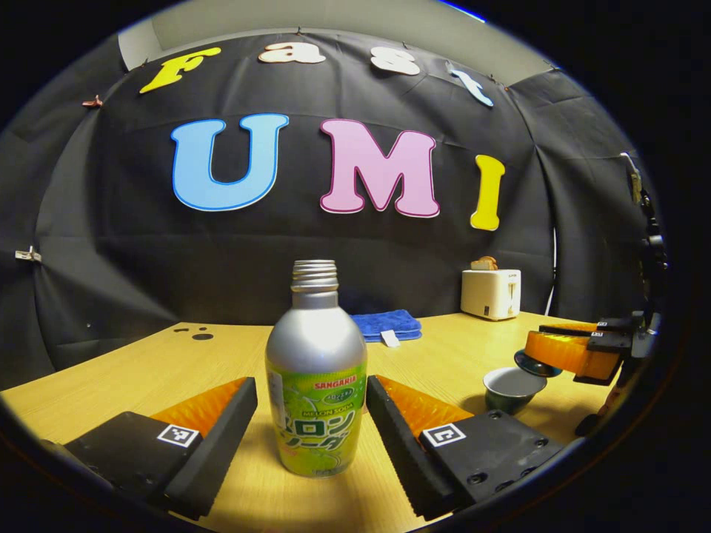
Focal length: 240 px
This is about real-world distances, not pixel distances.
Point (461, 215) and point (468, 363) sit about 539 millimetres from each other.
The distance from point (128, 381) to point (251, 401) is 308 millimetres.
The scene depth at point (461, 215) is 716 millimetres.
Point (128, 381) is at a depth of 192 millimetres.
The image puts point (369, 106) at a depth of 570 millimetres.
